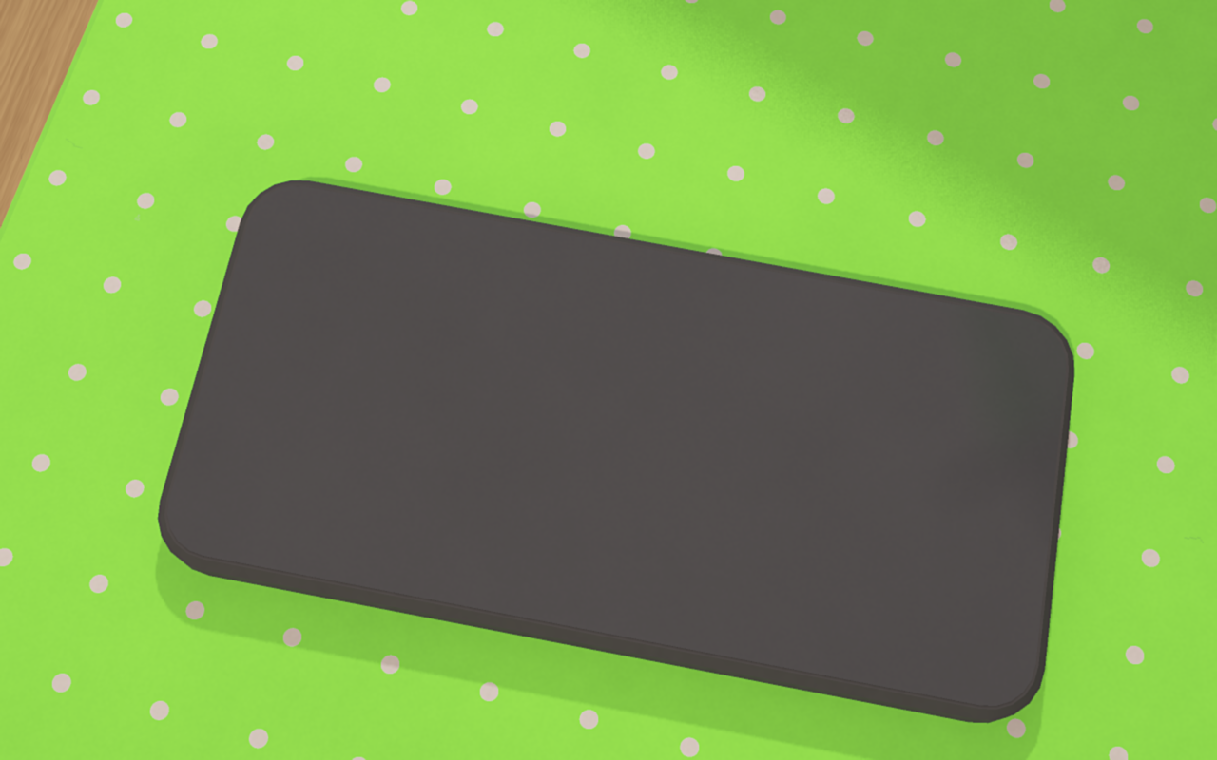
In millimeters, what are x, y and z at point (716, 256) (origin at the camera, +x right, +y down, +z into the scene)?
(18, -21, 263)

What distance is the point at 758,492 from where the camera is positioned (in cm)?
24.9

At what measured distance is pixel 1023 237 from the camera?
27.3cm

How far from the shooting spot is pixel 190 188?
273mm

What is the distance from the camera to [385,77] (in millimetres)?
281

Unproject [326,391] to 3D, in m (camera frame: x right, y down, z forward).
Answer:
(-0.046, 0.002, 0.253)

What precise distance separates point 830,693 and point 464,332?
8.4cm

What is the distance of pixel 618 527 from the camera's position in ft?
0.81

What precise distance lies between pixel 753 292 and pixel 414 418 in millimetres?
61

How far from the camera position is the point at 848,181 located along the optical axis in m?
0.28

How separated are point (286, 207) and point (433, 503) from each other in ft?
0.19

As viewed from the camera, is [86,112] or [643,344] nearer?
[643,344]

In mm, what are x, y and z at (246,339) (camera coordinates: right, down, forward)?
(-60, -7, 256)

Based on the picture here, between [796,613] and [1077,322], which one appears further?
[1077,322]

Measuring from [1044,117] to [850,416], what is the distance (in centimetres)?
7.2

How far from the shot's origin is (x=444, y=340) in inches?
10.10

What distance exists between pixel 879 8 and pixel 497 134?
0.07 m

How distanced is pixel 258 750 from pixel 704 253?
0.359 feet

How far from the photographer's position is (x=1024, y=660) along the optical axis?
0.793 feet

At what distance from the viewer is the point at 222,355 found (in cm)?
25.5
